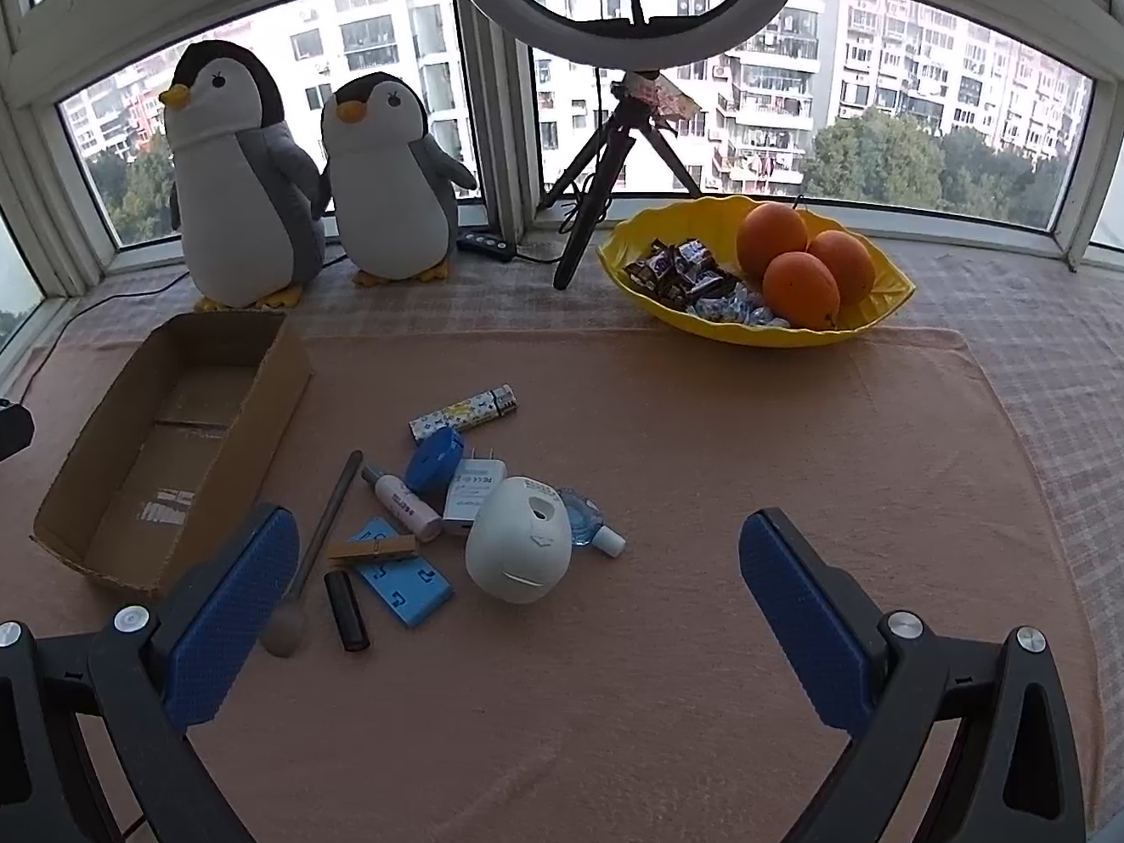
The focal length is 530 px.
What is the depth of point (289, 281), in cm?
52.9
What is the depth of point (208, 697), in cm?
6.2
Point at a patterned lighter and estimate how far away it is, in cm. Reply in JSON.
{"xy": [463, 411], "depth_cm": 38.6}
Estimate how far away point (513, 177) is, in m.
0.523
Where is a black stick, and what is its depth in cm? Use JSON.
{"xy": [346, 609], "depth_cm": 27.6}
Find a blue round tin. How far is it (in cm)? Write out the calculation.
Location: (433, 460)
Edge pixels: (414, 492), (456, 432)
Apparent span = √((456 - 414)² + (492 - 432)²) = 73 px
Physical span ≈ 4.9 cm
Depth = focal length · physical span / apparent span = 530 · 4.9 / 73 = 35.6 cm
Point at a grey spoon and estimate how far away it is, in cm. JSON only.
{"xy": [330, 512], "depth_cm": 33.8}
